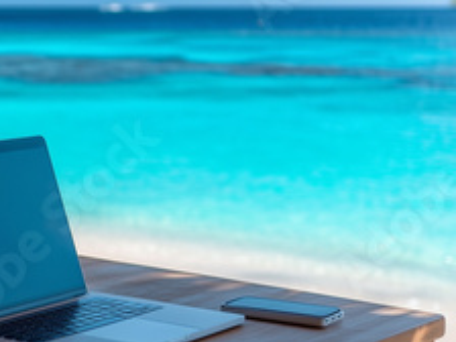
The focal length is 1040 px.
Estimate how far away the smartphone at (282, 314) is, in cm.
118.9
